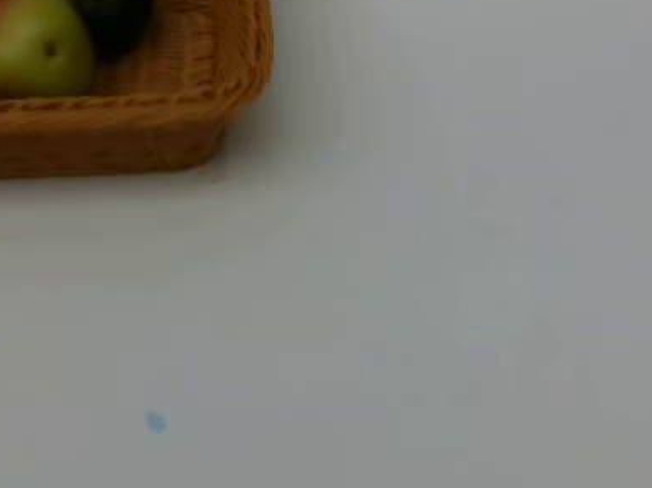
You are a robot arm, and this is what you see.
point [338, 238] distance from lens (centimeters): 52.4
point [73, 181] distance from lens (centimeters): 54.8
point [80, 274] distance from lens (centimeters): 50.2
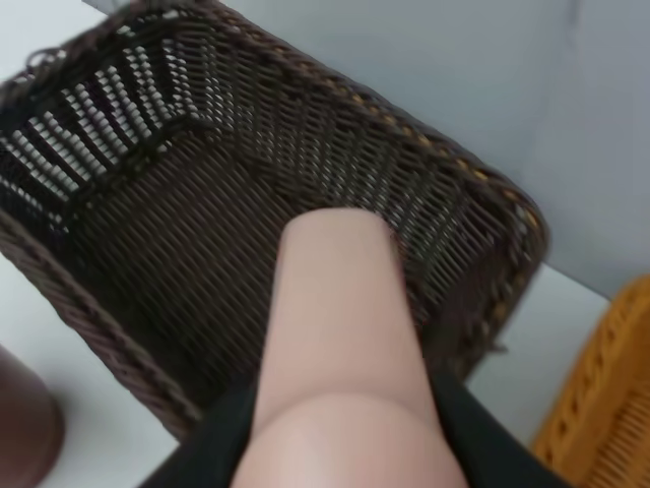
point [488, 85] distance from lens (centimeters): 37.2
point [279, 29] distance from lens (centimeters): 45.6
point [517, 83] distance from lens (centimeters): 35.8
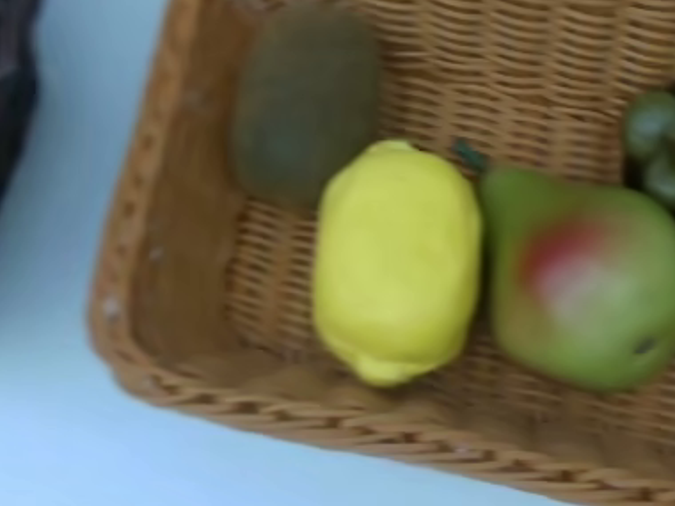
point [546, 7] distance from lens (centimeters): 41.0
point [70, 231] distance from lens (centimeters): 44.0
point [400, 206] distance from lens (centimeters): 38.0
